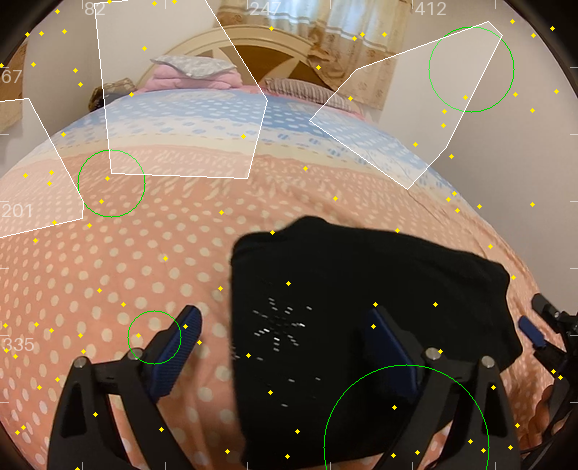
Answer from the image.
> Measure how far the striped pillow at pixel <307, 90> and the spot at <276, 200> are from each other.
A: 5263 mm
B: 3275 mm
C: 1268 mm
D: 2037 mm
C
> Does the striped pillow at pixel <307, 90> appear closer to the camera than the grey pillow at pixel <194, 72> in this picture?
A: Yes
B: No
B
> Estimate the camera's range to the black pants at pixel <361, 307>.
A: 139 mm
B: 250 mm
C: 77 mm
A
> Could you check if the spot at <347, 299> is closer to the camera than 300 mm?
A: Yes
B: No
A
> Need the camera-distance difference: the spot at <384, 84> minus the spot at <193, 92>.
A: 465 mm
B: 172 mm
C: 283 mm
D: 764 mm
A
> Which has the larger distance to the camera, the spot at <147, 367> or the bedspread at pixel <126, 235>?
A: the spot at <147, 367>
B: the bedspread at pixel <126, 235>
B
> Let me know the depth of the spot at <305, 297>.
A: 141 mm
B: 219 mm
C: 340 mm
A
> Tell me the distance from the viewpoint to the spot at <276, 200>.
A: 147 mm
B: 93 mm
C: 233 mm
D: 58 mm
C
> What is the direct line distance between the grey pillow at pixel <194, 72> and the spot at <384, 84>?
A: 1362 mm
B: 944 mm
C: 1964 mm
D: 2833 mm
A
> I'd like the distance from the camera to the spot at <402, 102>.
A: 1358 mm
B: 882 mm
A
